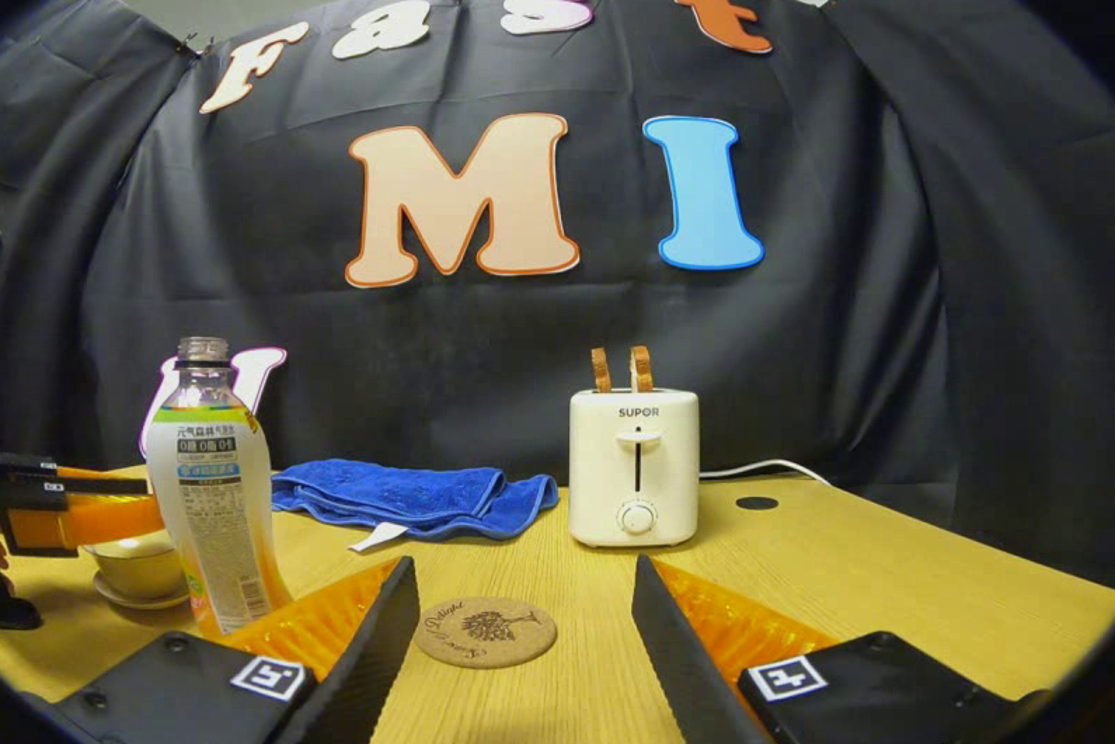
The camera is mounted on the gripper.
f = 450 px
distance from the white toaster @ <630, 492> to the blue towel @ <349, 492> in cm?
37.5 centimetres
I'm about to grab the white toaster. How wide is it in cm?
12.5 centimetres
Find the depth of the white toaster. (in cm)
40.3 centimetres
